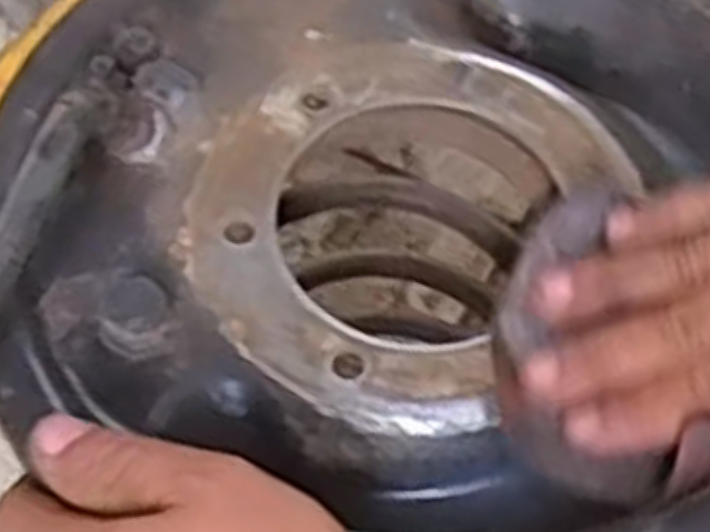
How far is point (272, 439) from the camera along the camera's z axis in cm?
39.3

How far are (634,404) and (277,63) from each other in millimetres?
168

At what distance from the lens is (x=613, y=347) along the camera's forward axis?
0.381 metres

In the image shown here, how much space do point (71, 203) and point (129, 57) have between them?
0.055 meters

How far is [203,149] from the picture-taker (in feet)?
1.436

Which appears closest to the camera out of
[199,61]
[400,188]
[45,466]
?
[45,466]

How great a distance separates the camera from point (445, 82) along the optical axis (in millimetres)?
450

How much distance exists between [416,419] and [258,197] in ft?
0.292

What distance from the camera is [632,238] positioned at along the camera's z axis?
1.335 ft

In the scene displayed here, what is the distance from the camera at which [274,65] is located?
0.455 metres

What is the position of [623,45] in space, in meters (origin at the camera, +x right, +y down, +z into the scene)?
(0.093, -0.077, 0.468)

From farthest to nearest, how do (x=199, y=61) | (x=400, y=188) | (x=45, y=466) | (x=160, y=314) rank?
(x=400, y=188) → (x=199, y=61) → (x=160, y=314) → (x=45, y=466)

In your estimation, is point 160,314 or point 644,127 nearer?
point 160,314

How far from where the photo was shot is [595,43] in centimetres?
47.3

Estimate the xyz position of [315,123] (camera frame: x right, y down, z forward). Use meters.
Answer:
(-0.013, -0.046, 0.441)

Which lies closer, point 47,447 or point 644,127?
point 47,447

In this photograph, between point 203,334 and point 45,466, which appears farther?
point 203,334

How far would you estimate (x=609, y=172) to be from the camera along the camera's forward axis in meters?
0.431

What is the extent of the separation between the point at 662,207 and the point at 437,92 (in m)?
0.087

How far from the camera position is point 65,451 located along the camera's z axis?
1.167ft

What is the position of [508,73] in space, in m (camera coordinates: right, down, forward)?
(0.052, -0.065, 0.455)

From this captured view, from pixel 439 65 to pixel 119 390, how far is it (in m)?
0.154

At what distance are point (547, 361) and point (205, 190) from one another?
122mm
